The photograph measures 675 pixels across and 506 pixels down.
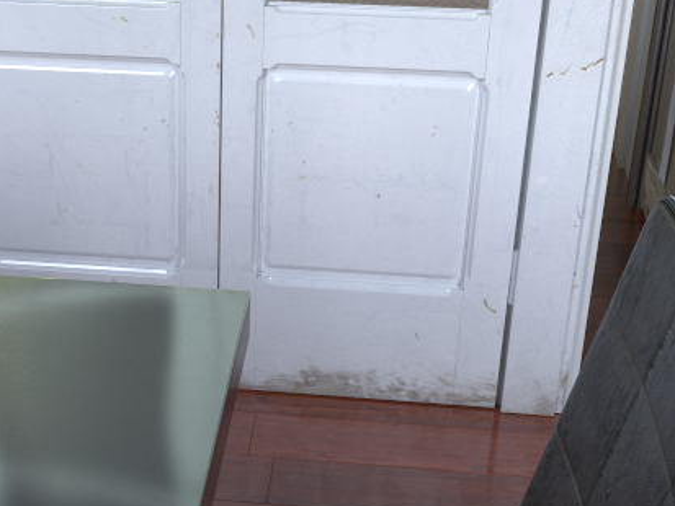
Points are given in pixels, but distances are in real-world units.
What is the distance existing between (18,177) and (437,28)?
775 millimetres

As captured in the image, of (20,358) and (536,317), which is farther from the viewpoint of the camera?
(536,317)

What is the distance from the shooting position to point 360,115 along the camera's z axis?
247 centimetres

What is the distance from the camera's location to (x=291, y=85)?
2454 millimetres

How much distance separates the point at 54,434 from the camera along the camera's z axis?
1.30 metres

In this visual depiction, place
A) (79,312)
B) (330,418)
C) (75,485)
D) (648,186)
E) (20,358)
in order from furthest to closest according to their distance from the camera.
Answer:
(648,186) → (330,418) → (79,312) → (20,358) → (75,485)

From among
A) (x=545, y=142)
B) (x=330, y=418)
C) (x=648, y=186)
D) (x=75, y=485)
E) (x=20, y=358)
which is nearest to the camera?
(x=75, y=485)

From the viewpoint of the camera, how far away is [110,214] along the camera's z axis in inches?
101

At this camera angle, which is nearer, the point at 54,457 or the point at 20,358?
the point at 54,457

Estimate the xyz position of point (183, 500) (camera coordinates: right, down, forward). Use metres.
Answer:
(-0.13, 0.21, 1.22)

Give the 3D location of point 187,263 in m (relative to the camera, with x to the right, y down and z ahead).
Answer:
(-0.27, 0.02, 2.59)

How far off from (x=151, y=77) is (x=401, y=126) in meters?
0.43

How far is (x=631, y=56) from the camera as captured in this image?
12.3ft

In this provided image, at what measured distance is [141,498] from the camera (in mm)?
1218

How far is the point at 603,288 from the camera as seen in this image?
3.17 metres

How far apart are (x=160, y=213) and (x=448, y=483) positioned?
688mm

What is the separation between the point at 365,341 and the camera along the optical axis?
264 centimetres

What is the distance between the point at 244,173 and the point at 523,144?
0.47 m

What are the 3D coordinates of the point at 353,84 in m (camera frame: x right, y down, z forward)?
(0.03, -0.28, 2.45)

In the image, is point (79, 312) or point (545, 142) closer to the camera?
point (79, 312)

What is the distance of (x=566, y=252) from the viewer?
99.7 inches

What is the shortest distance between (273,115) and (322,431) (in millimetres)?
569

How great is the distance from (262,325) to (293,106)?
42cm
